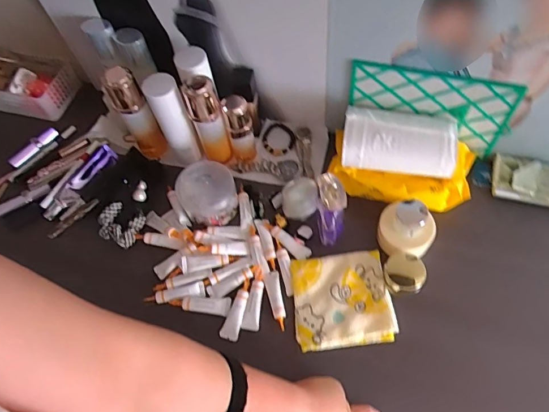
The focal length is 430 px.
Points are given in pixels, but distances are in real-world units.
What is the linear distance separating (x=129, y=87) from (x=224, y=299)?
33.5 centimetres

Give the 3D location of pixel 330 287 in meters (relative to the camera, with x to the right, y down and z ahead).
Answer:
(0.079, 0.113, 0.587)

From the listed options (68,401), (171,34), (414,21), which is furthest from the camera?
(171,34)

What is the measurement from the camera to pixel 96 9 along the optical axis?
2.356 feet

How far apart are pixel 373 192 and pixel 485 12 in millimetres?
269

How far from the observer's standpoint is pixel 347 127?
1.969ft

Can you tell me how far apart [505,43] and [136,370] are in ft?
1.674

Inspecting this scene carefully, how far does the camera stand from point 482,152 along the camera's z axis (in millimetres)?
652

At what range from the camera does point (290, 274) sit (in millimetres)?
600

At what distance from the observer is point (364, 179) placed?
0.627 meters

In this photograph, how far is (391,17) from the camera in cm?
51.4

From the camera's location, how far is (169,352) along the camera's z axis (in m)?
0.334

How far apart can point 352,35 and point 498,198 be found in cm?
33.0

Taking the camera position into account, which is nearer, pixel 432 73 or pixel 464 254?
pixel 432 73

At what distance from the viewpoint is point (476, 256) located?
0.616 metres

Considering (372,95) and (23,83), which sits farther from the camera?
(23,83)

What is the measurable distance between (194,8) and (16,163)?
0.419m

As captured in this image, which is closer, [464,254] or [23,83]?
[464,254]

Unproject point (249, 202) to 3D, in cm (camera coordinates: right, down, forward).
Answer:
(-3.7, -0.6, 66.9)

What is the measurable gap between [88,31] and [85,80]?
0.645 ft

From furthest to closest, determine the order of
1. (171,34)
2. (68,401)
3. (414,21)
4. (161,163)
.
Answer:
1. (161,163)
2. (171,34)
3. (414,21)
4. (68,401)

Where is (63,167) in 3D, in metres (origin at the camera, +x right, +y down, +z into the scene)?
(-0.352, -0.064, 0.735)

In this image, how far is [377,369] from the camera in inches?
22.20
